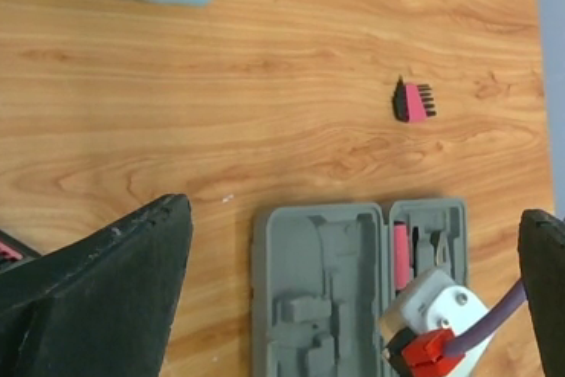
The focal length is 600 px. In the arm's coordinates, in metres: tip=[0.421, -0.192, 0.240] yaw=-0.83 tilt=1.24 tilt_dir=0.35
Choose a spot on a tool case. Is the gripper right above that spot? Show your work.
Tool case: at (322, 272)
Where the gripper would land: (19, 226)
Gap right in the image: about 0.216 m
Gap up in the image: about -0.021 m
Image right, in the arm's axes = (cos(yaw), sin(yaw)) = (cos(-0.83), sin(-0.83)) = (0.675, -0.738)
Image up, in the arm's axes = (-sin(yaw), cos(yaw)) = (0.738, 0.675)
Move = gap right * image right + gap up * image up = 0.216 * (0.675, -0.738) + (-0.021) * (0.738, 0.675) = (0.130, -0.174) m
Goal = tip + move = (0.421, -0.192) + (0.130, -0.174) = (0.551, -0.366) m
Length of the move = sqrt(0.130^2 + (-0.174)^2) = 0.217 m
Lined up (within 0.02 m)? 0.217 >= 0.02, so no
